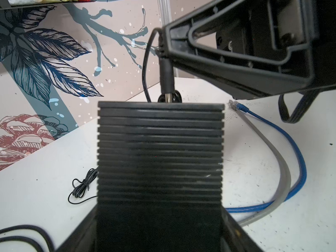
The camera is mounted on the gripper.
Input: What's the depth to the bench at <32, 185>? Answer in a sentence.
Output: The bench at <32, 185> is at a depth of 12.0 inches.
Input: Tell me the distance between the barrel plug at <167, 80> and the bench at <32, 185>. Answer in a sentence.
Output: Measured in 3D, the distance from the barrel plug at <167, 80> to the bench at <32, 185> is 16.2 inches.
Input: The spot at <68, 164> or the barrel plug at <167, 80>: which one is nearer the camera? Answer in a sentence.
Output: Comparing how far the spot at <68, 164> and the barrel plug at <167, 80> are from the camera, the nearer is the barrel plug at <167, 80>.
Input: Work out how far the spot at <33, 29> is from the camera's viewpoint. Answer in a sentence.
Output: Seen from the camera, the spot at <33, 29> lies at a depth of 15.2 inches.
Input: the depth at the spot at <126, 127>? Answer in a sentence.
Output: The range from the camera to the spot at <126, 127> is 2.8 inches.
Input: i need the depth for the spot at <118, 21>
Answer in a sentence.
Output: In this image, the depth of the spot at <118, 21> is roughly 22.1 inches.
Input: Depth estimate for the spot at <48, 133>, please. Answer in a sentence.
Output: In this image, the depth of the spot at <48, 133> is roughly 18.3 inches.
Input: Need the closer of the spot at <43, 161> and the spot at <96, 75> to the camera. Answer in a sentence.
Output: Depth-wise, of the spot at <43, 161> and the spot at <96, 75>, the nearer is the spot at <43, 161>.
